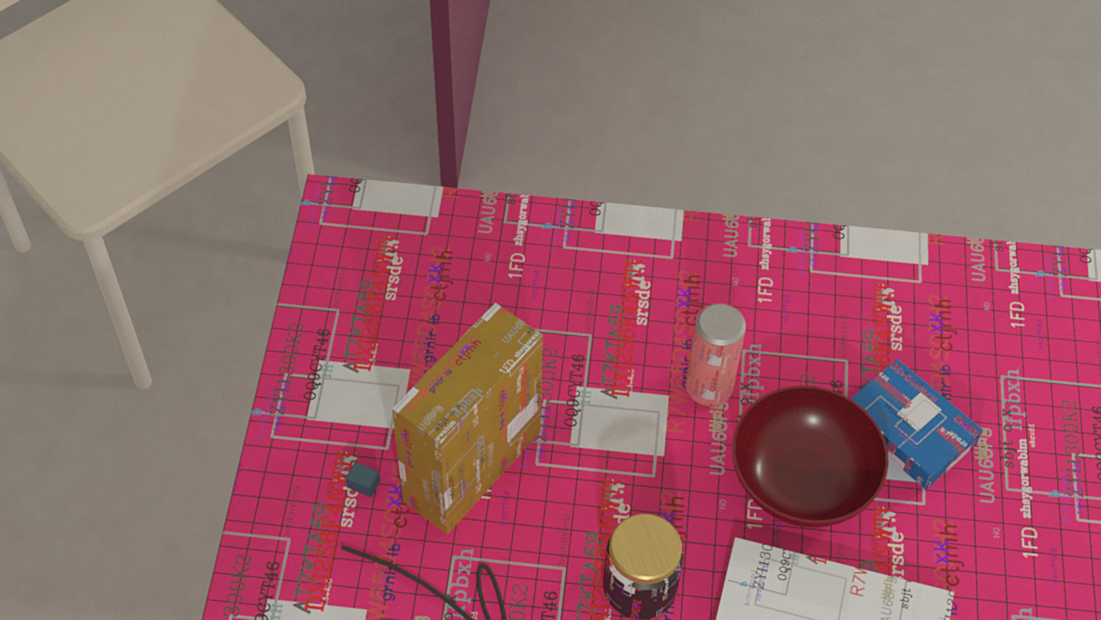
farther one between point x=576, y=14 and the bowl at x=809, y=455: point x=576, y=14
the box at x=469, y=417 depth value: 1.65 m
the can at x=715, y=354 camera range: 1.79 m
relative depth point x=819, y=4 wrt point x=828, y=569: 1.65 m
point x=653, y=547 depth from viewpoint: 1.67 m
